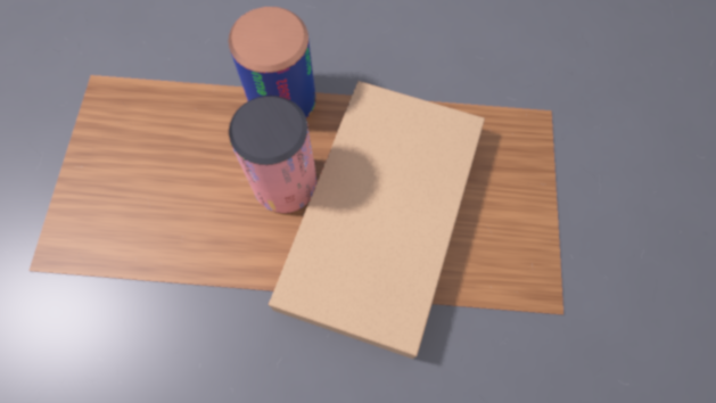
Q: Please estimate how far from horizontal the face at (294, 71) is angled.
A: Approx. 90 deg
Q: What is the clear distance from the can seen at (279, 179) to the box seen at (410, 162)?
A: Approx. 4 mm
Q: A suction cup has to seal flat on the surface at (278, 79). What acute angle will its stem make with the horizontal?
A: Approx. 0 deg
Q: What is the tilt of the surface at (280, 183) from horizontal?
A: Approx. 90 deg
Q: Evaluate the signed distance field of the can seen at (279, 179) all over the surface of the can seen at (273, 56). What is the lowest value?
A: Approx. 32 mm
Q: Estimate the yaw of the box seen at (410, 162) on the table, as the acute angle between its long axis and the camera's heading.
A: Approx. 18 deg
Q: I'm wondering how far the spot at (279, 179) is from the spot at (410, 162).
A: Approx. 139 mm
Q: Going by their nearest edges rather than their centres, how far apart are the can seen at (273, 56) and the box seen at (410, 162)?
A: Approx. 41 mm
